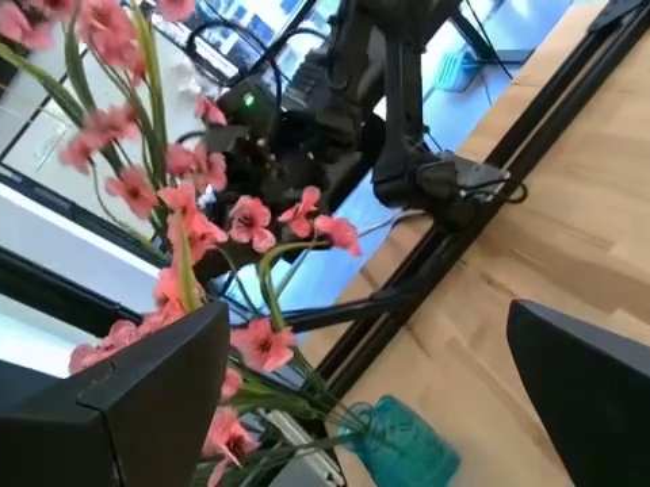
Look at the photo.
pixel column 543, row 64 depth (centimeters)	68.9
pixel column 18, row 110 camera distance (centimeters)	295.0
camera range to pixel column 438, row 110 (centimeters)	260.8
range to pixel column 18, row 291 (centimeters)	46.8
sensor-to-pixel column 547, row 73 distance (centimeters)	66.7
